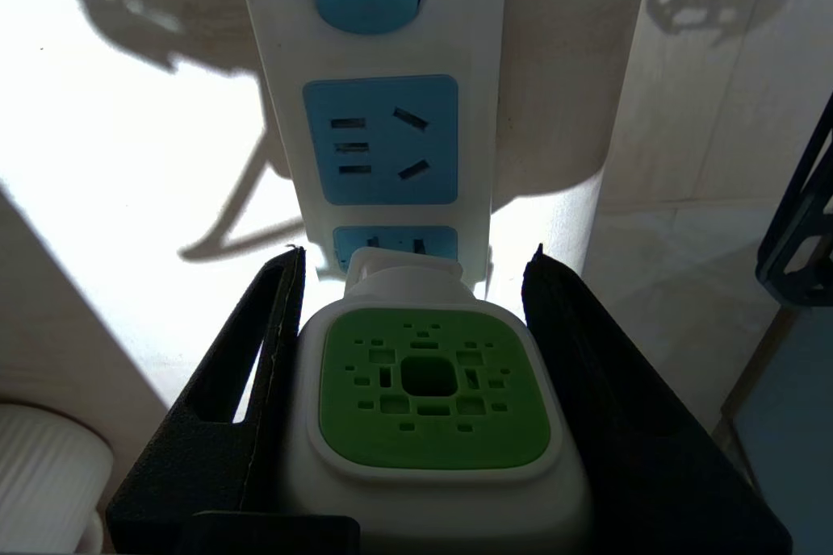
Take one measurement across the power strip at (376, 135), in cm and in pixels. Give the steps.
Real size ≈ 4.9 cm
Endpoints: (281, 135), (495, 135)
Size in pixels = 495 - 281 = 214 px
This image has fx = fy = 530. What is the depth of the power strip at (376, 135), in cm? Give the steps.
Distance = focal length × real size / size in pixels = 530 × 4.9 / 214 = 12.1 cm
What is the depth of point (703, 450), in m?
0.075
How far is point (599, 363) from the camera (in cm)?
9.0
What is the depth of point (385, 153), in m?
0.124
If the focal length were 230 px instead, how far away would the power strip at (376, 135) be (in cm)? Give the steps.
Distance = focal length × real size / size in pixels = 230 × 4.9 / 214 = 5.3 cm
